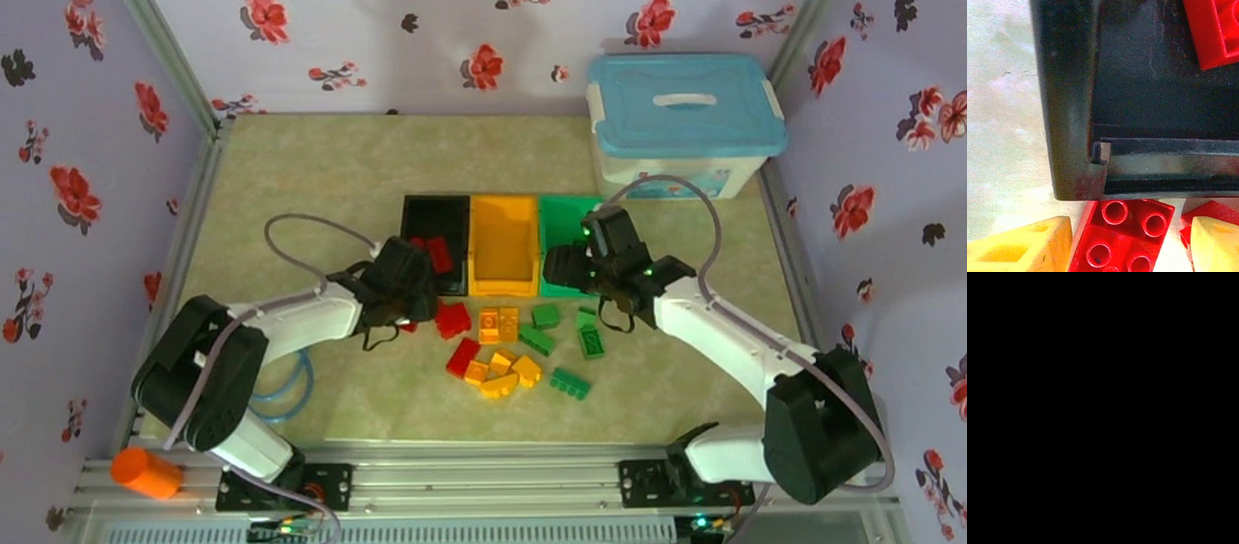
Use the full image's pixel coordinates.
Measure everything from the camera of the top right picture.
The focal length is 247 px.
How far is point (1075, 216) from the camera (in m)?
0.108
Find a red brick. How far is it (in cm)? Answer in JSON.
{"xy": [1119, 250], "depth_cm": 9.1}
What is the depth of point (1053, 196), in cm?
10.6
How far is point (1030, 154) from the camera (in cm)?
10.4
